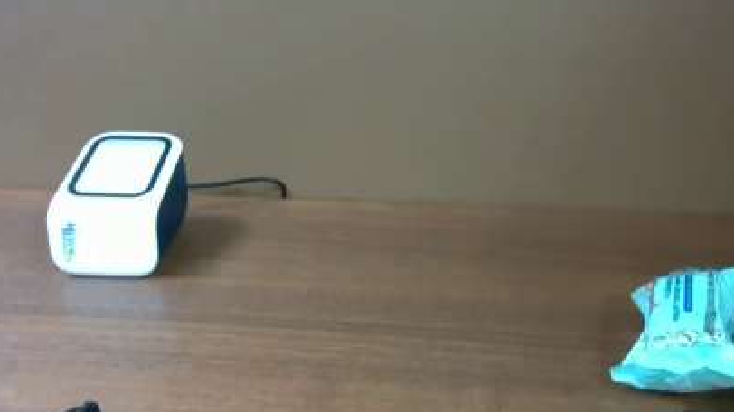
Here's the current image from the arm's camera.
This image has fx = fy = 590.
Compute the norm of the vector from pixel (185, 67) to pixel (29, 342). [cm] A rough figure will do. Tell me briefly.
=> Taking depth into account, pixel (185, 67) and pixel (29, 342) are 30 cm apart.
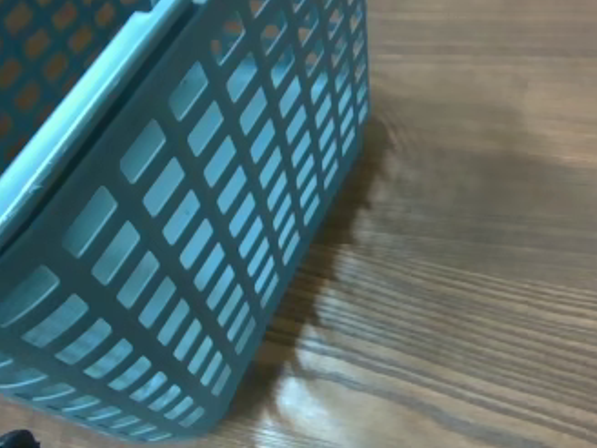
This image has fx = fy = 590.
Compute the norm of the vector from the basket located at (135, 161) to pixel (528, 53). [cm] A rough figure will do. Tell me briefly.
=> Taking depth into account, the basket located at (135, 161) and pixel (528, 53) are 47 cm apart.
